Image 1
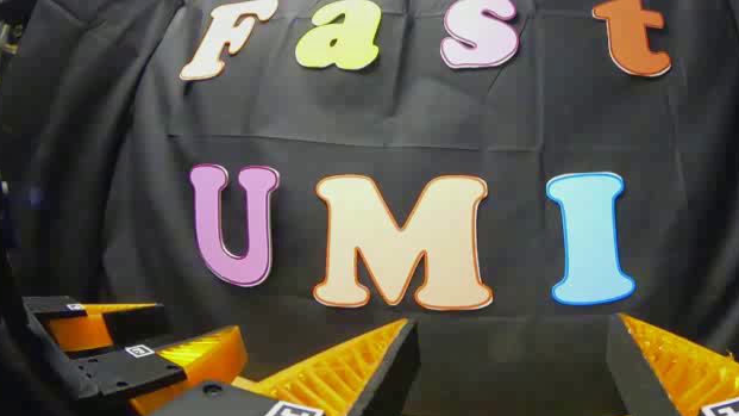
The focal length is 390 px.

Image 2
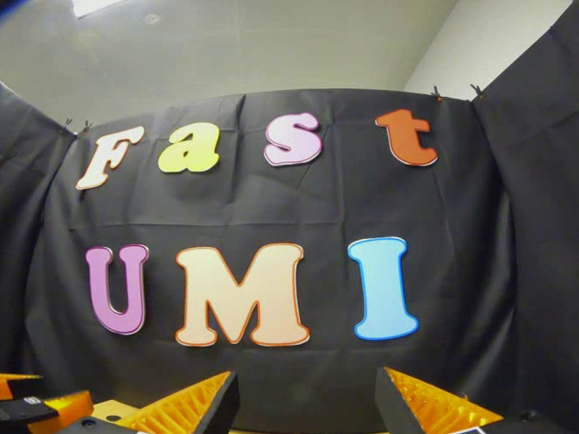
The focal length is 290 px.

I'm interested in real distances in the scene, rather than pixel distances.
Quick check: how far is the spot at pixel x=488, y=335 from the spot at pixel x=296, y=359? 60.5 centimeters.
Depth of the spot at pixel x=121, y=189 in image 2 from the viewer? 93.5 centimeters.
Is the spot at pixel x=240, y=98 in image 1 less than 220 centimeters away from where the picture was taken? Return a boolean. True
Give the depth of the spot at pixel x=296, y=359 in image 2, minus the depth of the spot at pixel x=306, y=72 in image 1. -31.2 centimeters.
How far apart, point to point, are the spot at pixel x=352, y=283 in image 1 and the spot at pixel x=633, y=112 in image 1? 78.5 centimeters.
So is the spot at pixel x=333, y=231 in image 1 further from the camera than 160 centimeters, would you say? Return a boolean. False
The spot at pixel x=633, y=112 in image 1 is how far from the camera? 69.5 centimeters.
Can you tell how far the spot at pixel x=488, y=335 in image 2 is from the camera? 62.2 centimeters.
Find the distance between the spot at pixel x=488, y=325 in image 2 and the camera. 62.8 centimeters.
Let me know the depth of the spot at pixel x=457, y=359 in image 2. 61.4 centimeters.
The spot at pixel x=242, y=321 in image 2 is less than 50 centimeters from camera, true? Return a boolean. False
